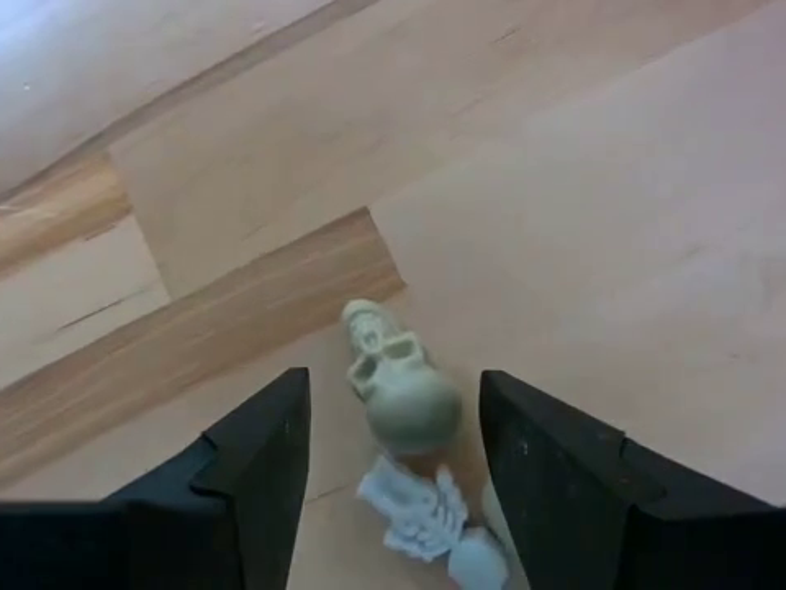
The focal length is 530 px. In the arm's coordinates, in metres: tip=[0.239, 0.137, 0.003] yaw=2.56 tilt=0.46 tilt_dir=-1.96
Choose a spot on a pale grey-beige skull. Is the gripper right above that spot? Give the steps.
Pale grey-beige skull: pixel (397, 390)
Where the gripper would land: (397, 392)
Error right in the picture ~ -0.001 m
Error up in the picture ~ 0.001 m
Picture right, in the arm's axes = (cos(yaw), sin(yaw)) = (cos(2.56), sin(2.56)) = (-0.836, 0.549)
Picture up, in the arm's axes = (-sin(yaw), cos(yaw)) = (-0.549, -0.836)
Move = error right * picture right + error up * picture up = -0.001 * (-0.836, 0.549) + 0.001 * (-0.549, -0.836) = (0.000, -0.001) m
Target = tip + move = (0.239, 0.137) + (0.000, -0.001) = (0.239, 0.136) m
Length of the move = sqrt(0.000**2 + (-0.001)**2) = 0.001 m
Lined up (within 0.02 m)? 0.001 < 0.02, so yes
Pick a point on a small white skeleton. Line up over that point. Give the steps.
Small white skeleton: pixel (424, 512)
Where the gripper would land: (397, 392)
Error right in the picture ~ 0.005 m
Error up in the picture ~ -0.024 m
Picture right, in the arm's axes = (cos(yaw), sin(yaw)) = (cos(2.56), sin(2.56)) = (-0.836, 0.549)
Picture up, in the arm's axes = (-sin(yaw), cos(yaw)) = (-0.549, -0.836)
Move = error right * picture right + error up * picture up = 0.005 * (-0.836, 0.549) + (-0.024) * (-0.549, -0.836) = (0.009, 0.023) m
Target = tip + move = (0.239, 0.137) + (0.009, 0.023) = (0.248, 0.160) m
Length of the move = sqrt(0.009**2 + 0.023**2) = 0.025 m
Lined up before the move (within 0.02 m)? 0.025 >= 0.02, so no
